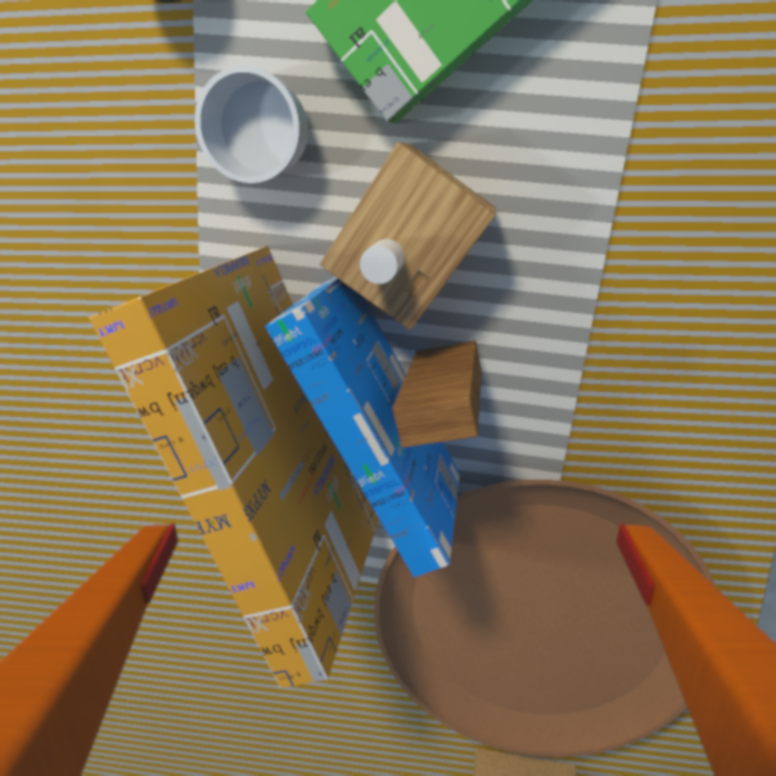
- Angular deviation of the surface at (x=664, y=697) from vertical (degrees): 60
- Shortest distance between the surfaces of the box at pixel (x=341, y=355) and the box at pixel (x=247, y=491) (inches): 1
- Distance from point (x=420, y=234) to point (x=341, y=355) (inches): 4
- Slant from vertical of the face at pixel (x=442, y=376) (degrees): 0
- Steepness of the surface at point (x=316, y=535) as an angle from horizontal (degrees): 90
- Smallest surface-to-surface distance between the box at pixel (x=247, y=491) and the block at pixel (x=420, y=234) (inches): 2
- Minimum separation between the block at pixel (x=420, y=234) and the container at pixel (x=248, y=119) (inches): 2
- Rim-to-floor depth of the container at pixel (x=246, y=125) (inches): 1
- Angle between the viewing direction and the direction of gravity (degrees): 22
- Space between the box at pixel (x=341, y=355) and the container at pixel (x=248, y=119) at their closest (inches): 3
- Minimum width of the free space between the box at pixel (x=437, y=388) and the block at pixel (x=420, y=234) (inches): 1
